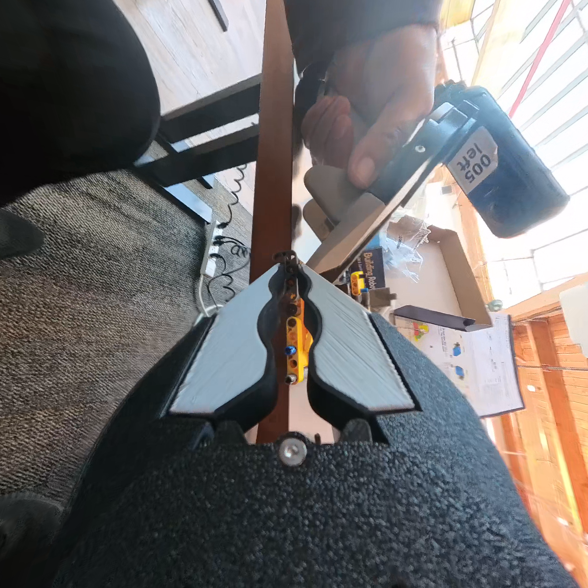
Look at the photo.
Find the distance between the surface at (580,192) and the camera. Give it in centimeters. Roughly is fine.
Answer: Its depth is about 498 cm.
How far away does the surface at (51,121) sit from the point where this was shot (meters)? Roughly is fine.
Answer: 0.19 m, roughly.
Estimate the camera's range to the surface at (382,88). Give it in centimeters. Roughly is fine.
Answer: Close to 16 cm.
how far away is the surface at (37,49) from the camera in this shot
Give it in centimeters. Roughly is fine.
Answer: Estimated at 16 cm.
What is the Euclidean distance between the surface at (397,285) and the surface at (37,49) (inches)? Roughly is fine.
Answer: Roughly 26 in.
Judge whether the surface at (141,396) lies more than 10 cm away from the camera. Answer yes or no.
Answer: No
